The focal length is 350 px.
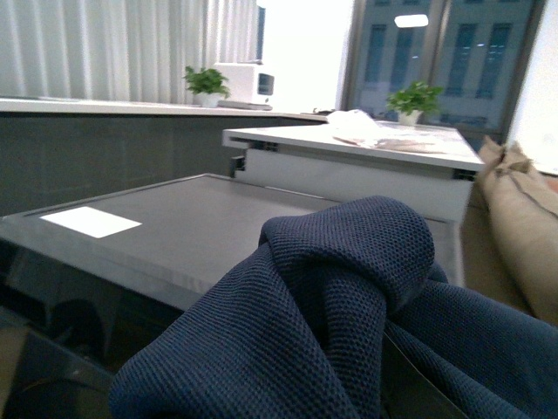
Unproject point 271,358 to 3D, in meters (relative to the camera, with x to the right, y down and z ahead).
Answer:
(-0.001, 0.026, 0.062)

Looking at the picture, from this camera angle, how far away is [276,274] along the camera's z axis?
0.237ft

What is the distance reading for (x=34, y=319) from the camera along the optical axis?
40.7cm

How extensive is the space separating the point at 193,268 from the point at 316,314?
0.36 metres

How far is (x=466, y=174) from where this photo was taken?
0.69m

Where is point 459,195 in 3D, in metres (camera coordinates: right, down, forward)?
(0.361, -0.035, 0.695)

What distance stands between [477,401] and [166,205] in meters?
0.60

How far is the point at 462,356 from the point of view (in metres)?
0.09

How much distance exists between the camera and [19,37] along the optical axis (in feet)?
5.53

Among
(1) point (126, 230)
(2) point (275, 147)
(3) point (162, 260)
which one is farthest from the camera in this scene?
(2) point (275, 147)

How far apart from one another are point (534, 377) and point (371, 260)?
62 mm

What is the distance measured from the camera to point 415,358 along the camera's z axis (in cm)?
8.1

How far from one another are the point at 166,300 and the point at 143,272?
0.212ft

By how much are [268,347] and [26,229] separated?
1.689ft

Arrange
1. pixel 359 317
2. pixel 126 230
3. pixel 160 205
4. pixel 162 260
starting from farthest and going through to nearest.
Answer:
pixel 160 205, pixel 126 230, pixel 162 260, pixel 359 317

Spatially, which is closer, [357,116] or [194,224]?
[194,224]

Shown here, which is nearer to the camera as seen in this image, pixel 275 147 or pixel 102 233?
pixel 102 233

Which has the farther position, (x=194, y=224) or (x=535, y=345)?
(x=194, y=224)

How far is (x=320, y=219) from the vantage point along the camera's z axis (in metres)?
0.08

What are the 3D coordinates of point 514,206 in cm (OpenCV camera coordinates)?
(58.1, -1.7, 84.8)

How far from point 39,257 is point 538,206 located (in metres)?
0.95

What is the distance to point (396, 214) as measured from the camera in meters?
0.08

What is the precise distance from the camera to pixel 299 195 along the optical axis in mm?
794
